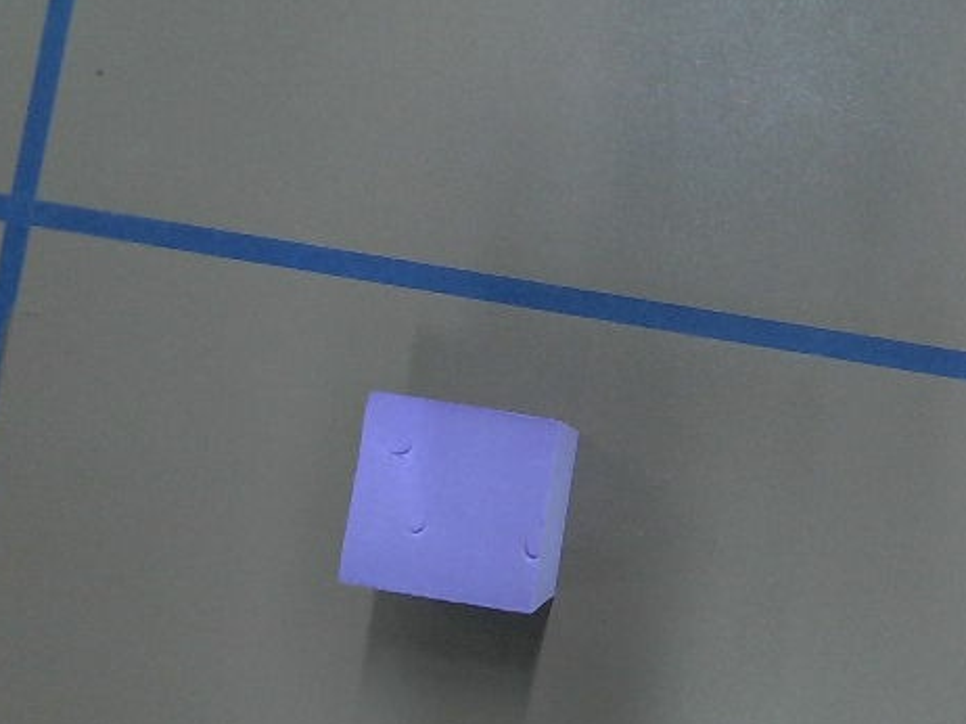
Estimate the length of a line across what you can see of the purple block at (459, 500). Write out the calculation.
Real size ≈ 6.0 cm
Edge pixels: (444, 600), (475, 406)
Size in pixels = √((475 − 444)² + (600 − 406)²) = 196 px
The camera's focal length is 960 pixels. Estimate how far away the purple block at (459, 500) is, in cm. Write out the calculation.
Depth = focal length × real size ÷ size in pixels = 960 × 6.0 ÷ 196 = 29.4 cm
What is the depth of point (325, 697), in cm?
35.7
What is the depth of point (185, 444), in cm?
36.3
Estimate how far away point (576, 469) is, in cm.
35.4
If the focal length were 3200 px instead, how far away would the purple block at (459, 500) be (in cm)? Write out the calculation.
Depth = focal length × real size ÷ size in pixels = 3200 × 6.0 ÷ 196 = 98.0 cm
